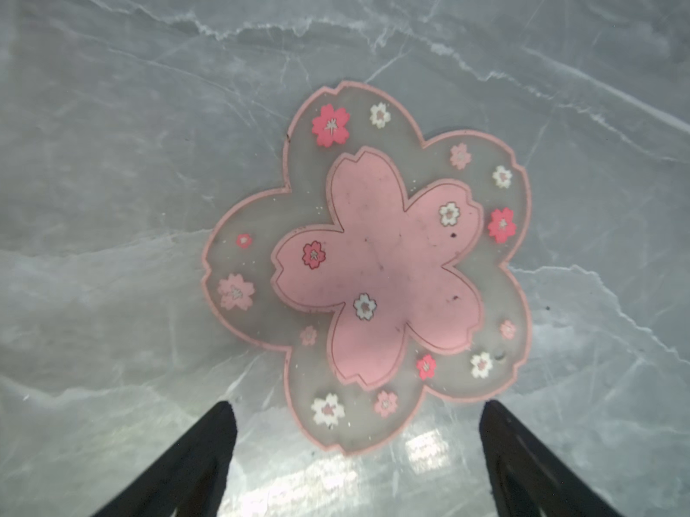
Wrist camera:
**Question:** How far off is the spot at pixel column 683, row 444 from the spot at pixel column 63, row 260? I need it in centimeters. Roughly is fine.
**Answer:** approximately 31 centimeters

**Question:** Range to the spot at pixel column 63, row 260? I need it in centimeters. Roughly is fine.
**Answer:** approximately 12 centimeters

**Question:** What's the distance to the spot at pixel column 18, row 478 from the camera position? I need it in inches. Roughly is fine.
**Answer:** approximately 5 inches

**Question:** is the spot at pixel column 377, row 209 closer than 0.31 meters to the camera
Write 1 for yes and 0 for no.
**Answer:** 1

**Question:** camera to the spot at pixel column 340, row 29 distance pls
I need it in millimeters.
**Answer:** approximately 131 millimeters

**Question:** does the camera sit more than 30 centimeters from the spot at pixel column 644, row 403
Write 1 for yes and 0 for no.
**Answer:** 0

